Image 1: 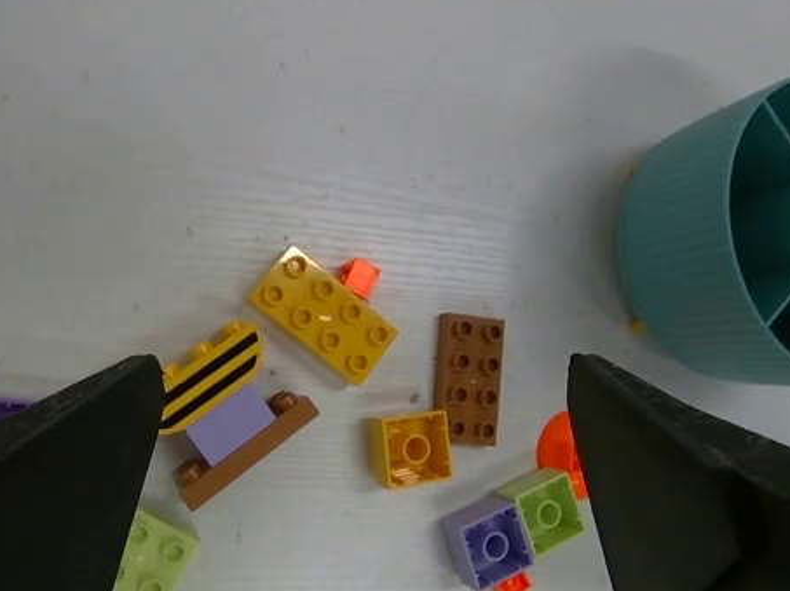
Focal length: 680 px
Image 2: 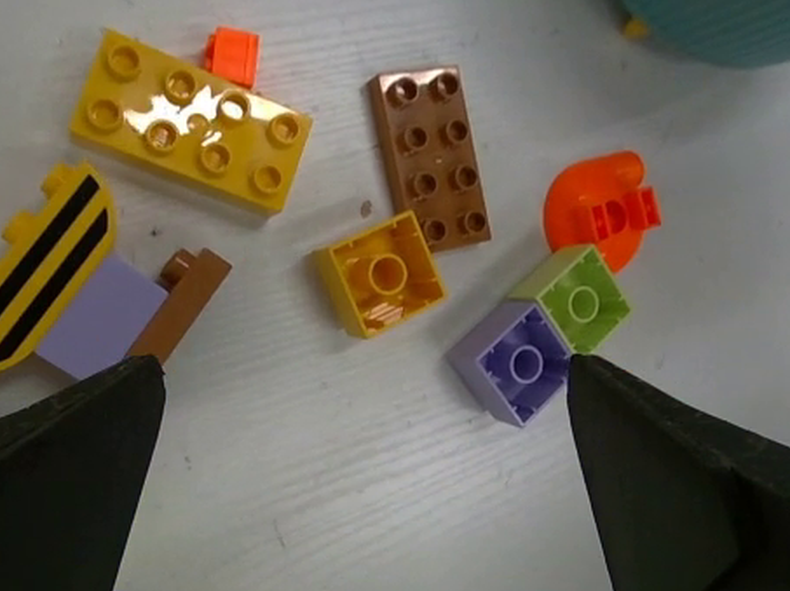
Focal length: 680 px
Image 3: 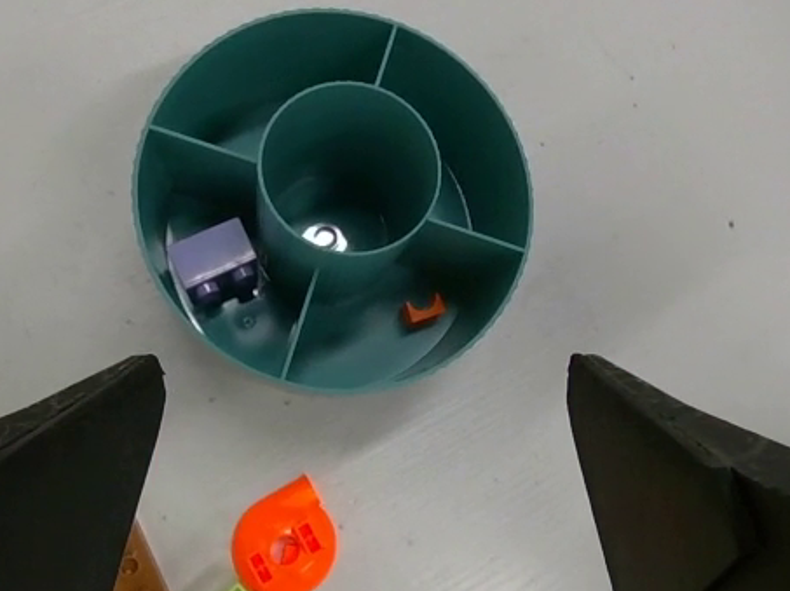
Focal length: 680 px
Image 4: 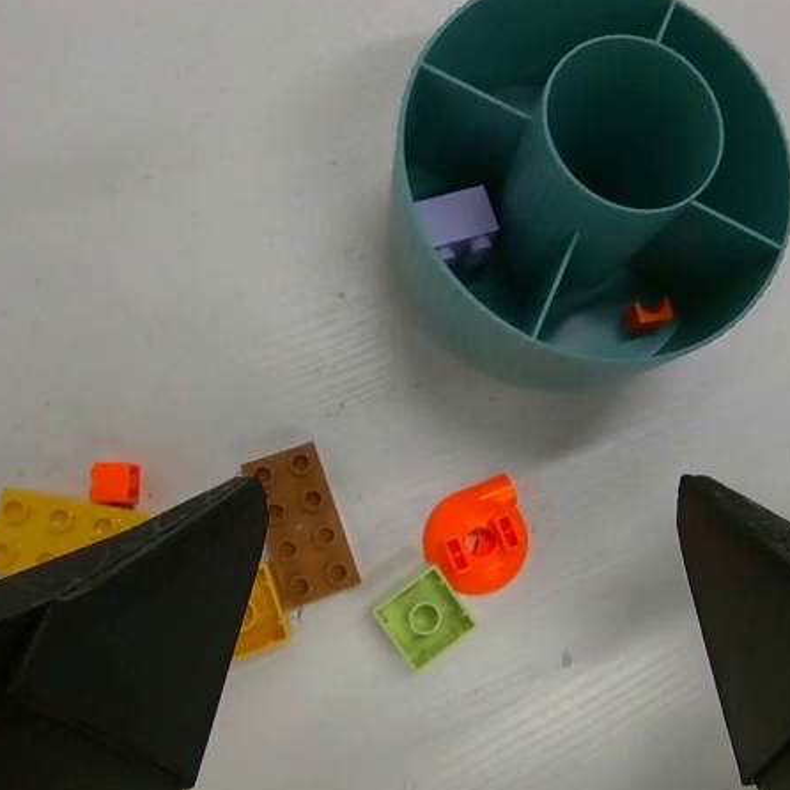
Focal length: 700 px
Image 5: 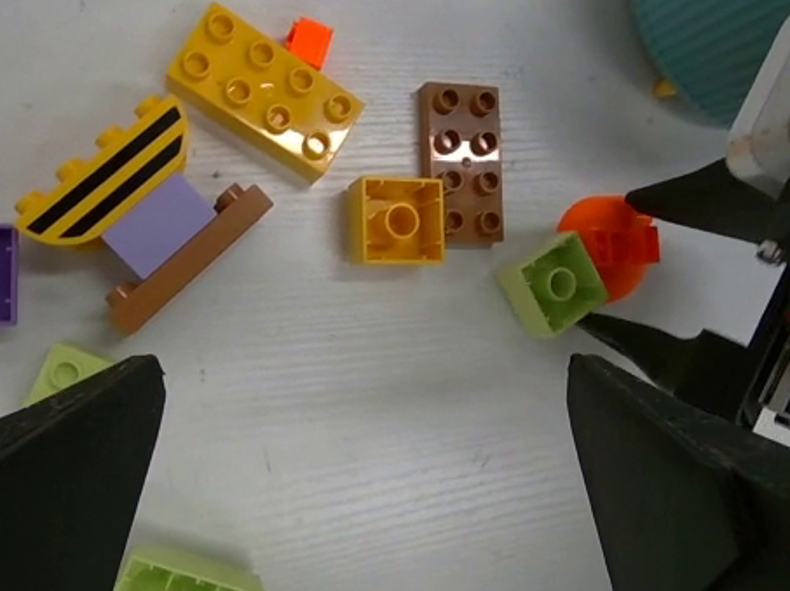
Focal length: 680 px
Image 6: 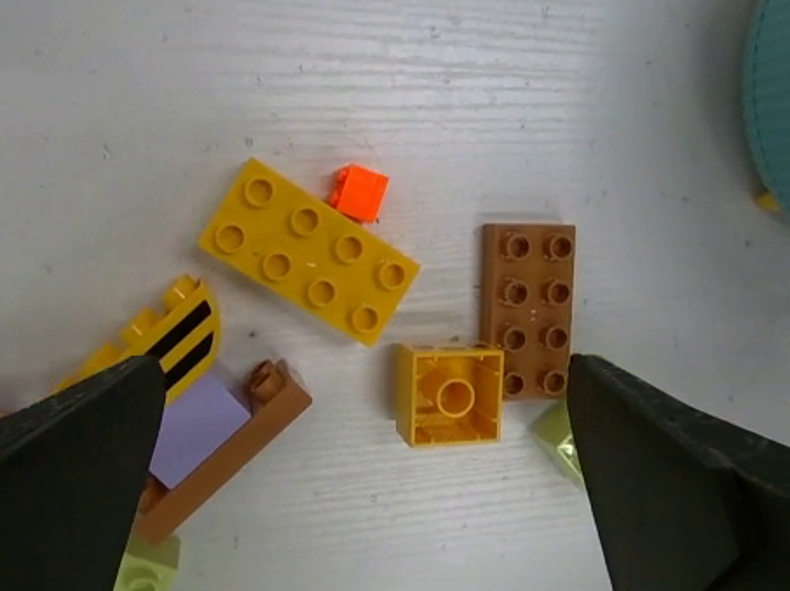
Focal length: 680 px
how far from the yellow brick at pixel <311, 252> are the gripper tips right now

7.0 centimetres.

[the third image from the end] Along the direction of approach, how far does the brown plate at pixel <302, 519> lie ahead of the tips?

6.7 centimetres.

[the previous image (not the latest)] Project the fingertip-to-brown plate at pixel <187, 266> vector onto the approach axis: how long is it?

6.3 centimetres.

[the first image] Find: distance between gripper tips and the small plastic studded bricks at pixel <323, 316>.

15.5 centimetres.

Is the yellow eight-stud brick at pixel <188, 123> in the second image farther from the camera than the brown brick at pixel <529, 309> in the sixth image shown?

Nope.

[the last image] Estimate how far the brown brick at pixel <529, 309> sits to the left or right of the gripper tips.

Right by 5.6 centimetres.

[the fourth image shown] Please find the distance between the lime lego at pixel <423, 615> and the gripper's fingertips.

15.5 centimetres.

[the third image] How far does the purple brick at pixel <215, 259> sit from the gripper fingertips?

14.2 centimetres.

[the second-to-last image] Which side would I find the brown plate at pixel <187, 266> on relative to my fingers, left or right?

Left.

